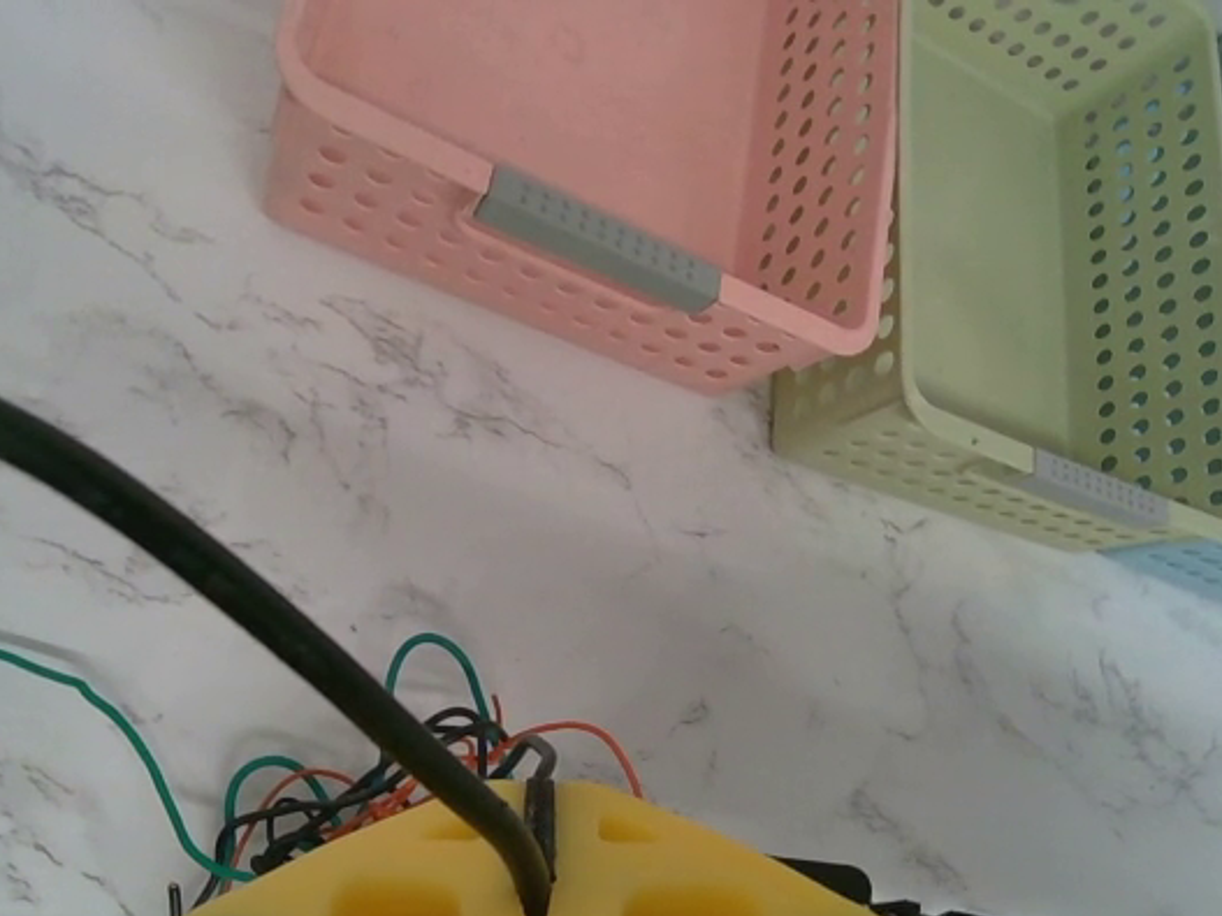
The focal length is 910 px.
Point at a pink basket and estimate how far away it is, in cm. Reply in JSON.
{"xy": [652, 179], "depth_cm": 38.4}
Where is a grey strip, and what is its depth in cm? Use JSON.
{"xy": [527, 209], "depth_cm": 25.8}
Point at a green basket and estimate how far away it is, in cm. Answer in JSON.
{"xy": [1049, 388], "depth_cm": 46.8}
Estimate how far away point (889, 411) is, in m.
0.32
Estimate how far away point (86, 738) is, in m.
0.26
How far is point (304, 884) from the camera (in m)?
0.07
